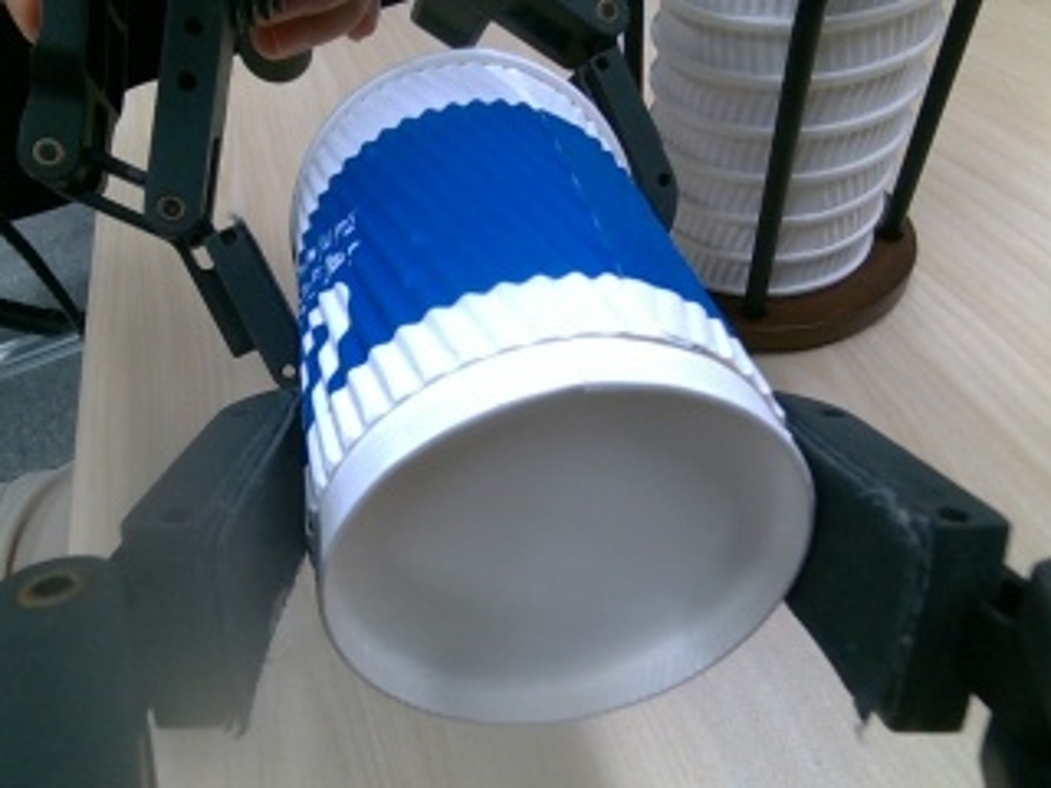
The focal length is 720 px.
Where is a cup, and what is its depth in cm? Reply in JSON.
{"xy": [563, 481], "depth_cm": 7.2}
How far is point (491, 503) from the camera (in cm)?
7.2
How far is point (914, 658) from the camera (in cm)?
7.1
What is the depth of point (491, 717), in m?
0.09
